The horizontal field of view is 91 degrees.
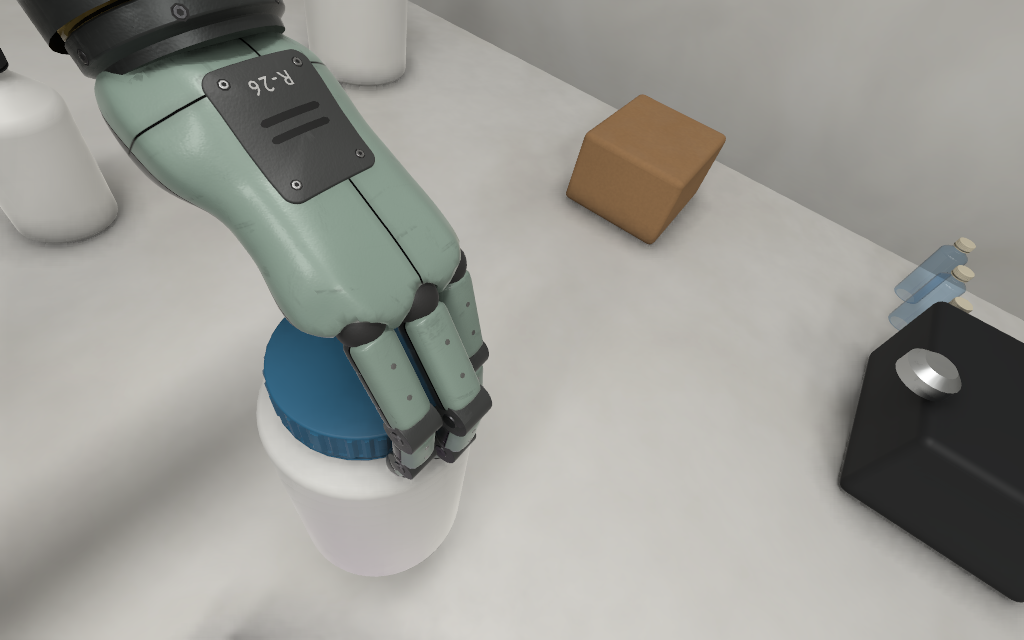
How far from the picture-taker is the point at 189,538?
468 mm

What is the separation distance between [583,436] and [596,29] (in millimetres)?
1134

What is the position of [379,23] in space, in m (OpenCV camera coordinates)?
(-0.243, -0.544, 0.931)

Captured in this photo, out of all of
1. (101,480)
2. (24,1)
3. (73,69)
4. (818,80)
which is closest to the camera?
(24,1)

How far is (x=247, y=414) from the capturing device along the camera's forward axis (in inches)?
21.68

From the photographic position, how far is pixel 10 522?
44.9cm

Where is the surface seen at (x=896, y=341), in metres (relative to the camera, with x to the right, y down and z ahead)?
(0.552, 0.031, 0.729)

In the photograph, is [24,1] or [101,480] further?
[101,480]

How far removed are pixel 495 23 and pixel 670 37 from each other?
1.708 ft

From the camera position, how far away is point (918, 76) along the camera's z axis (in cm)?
100.2

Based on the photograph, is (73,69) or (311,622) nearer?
(311,622)

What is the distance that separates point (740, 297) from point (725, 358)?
144 mm

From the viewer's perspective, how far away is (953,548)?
1.909 ft

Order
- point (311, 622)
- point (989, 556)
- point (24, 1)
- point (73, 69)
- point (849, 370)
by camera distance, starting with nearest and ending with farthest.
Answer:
point (24, 1)
point (311, 622)
point (989, 556)
point (849, 370)
point (73, 69)

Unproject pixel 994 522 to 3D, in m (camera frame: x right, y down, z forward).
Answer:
(0.508, 0.213, 0.534)

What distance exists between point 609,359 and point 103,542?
22.52 inches

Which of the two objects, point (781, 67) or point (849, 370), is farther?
point (781, 67)

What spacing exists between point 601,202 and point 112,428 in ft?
2.388

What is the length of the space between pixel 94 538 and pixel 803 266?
1.050 metres

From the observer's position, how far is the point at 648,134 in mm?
840

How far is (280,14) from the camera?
0.156 metres

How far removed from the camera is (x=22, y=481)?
0.471 metres

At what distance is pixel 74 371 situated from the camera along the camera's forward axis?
0.544 metres
